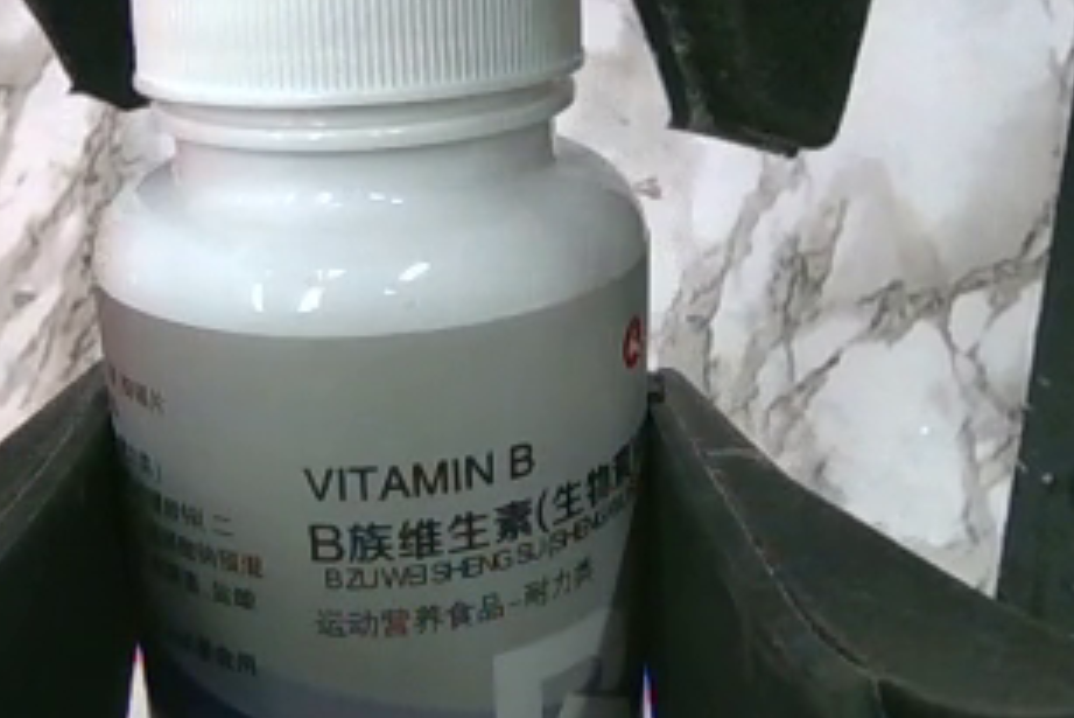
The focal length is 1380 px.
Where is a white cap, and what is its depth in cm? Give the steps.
Pixel: (320, 19)
Edges: (133, 28), (580, 5)
Apparent size = sqrt((580 - 133)**2 + (28 - 5)**2) = 448 px
Physical size ~ 3.6 cm
Distance = focal length * physical size / apparent size = 1380 * 3.6 / 448 = 11.1 cm
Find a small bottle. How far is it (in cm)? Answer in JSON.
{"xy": [372, 299], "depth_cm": 10.3}
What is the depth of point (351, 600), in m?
0.108
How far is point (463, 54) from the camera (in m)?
0.104
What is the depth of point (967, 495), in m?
0.341
